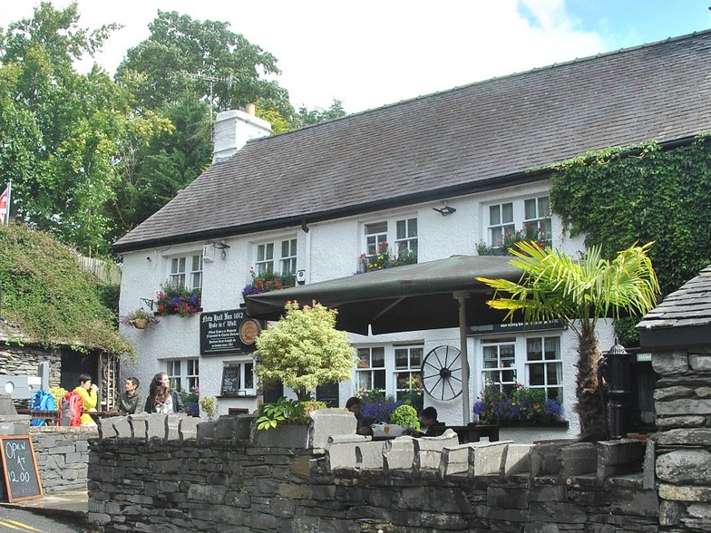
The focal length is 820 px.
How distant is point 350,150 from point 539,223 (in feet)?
22.3

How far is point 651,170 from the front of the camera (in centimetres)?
1349

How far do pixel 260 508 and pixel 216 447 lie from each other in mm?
895

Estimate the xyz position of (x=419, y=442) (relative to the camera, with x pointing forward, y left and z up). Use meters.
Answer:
(6.98, -0.54, -1.50)

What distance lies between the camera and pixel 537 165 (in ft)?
49.6

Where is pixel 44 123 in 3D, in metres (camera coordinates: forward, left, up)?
(30.98, 11.45, 5.27)

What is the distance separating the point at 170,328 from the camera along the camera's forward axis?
20.3 metres

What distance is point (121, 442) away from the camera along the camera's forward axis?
9.85 m

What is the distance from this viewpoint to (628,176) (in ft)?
44.9

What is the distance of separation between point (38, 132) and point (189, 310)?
14.1 m

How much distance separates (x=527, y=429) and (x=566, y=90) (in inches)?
304

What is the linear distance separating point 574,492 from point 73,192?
91.7 ft

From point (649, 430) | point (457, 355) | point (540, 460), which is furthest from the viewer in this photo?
point (457, 355)

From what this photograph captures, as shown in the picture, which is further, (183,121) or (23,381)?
(183,121)

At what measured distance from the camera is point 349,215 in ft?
56.9

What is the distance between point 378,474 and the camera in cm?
715

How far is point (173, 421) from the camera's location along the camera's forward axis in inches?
361

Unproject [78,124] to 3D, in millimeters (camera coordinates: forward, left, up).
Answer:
(30788, 10169, 5212)

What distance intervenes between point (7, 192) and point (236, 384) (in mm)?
11595

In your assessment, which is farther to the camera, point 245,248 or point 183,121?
point 183,121

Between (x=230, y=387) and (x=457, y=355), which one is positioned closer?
(x=457, y=355)

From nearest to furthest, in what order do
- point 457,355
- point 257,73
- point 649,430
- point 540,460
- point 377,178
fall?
point 540,460
point 649,430
point 457,355
point 377,178
point 257,73

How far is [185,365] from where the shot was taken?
785 inches
